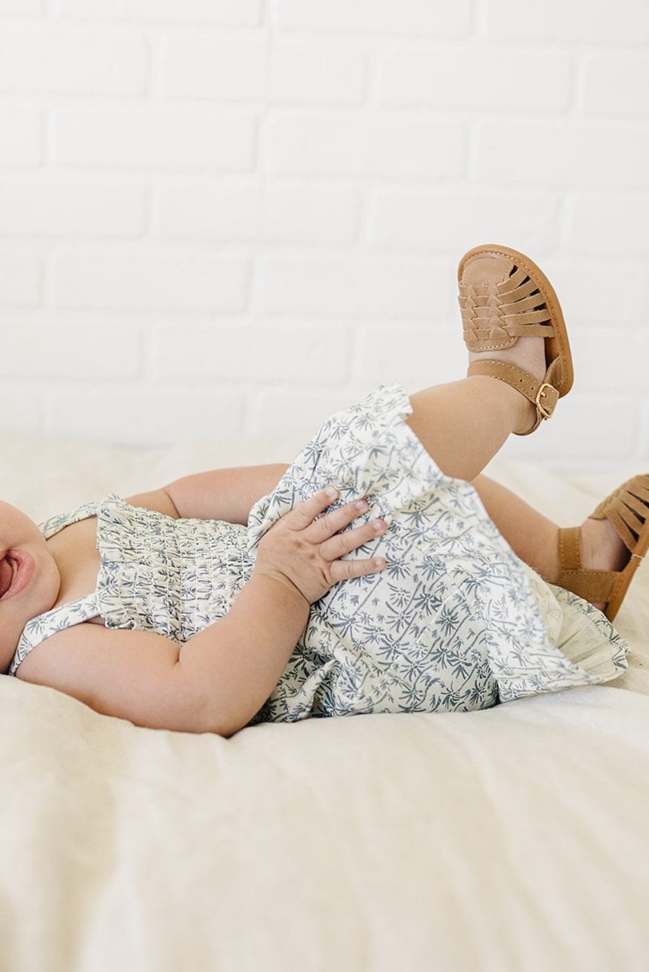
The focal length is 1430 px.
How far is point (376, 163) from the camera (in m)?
1.25
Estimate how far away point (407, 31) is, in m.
1.22
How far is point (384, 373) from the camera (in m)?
1.31
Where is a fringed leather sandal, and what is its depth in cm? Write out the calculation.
Pixel: (512, 317)
Edges: (479, 247), (553, 410)
Span in the image = √((553 - 479)² + (410 - 247)²) = 179 px
Physical span ≈ 11.8 cm
Distance from the camera = focal length × physical span / span in the image = 1430 × 11.8 / 179 = 94.3 cm
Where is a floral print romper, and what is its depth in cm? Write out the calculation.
Pixel: (374, 619)
Edges: (44, 532), (613, 629)
Span in the image = √((613 - 44)² + (629 - 532)²) = 577 px
Physical span ≈ 34.5 cm
Distance from the camera = focal length × physical span / span in the image = 1430 × 34.5 / 577 = 85.5 cm
